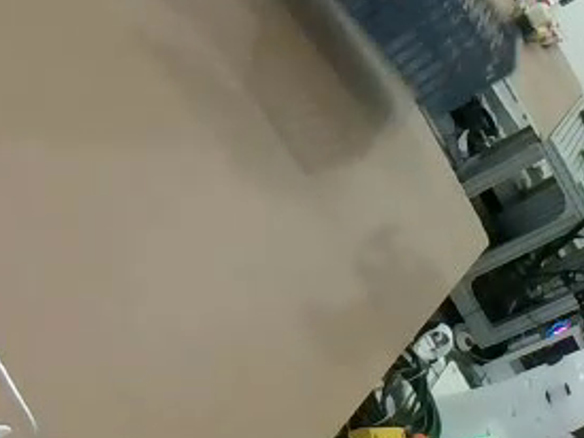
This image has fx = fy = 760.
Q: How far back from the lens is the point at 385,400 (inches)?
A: 38.8 in
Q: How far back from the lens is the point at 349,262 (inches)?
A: 33.1 in
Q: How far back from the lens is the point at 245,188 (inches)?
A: 29.5 in
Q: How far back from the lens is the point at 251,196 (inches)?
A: 29.6 in
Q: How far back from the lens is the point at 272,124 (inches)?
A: 33.2 in
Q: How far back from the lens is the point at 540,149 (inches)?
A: 107.9 in
